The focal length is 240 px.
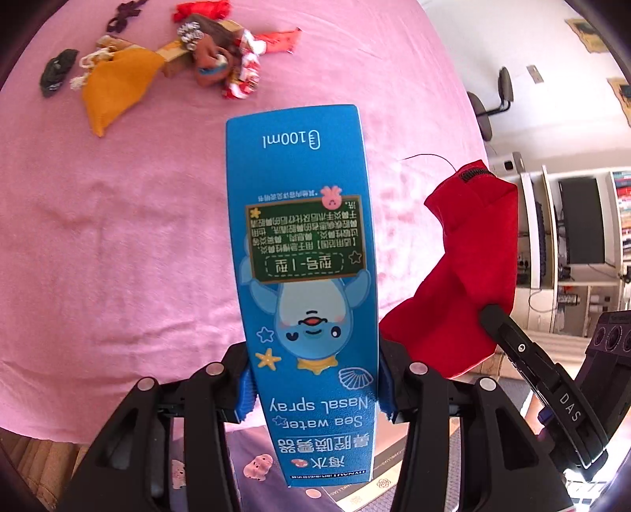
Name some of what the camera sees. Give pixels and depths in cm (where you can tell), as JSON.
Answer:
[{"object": "tall blue nasal spray box", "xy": [304, 276], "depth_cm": 7.6}, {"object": "monitor", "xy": [584, 221]}, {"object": "red wrapper", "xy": [276, 39]}, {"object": "orange cloth bag", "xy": [114, 87]}]

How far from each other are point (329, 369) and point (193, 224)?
0.225 m

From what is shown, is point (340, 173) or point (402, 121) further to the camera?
point (402, 121)

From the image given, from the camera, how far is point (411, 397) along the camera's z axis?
67mm

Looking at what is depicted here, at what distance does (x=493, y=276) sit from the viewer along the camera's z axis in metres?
0.120

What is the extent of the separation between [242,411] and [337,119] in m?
0.103

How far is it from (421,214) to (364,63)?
349mm

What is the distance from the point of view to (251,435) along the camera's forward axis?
23.1 centimetres

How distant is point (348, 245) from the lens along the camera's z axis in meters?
0.076

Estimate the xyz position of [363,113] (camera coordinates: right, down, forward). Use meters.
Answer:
(0.084, -0.265, 0.365)

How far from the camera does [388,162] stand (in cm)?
38.7

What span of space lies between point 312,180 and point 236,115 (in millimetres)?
268

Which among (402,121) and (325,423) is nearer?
(325,423)

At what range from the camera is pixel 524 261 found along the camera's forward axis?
1225 mm

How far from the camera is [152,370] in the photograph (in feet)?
0.656

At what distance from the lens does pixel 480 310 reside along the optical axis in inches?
5.12

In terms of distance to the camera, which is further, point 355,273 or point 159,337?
point 159,337

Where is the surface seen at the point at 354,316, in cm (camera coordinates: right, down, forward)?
(1.3, 1.7, 7.8)
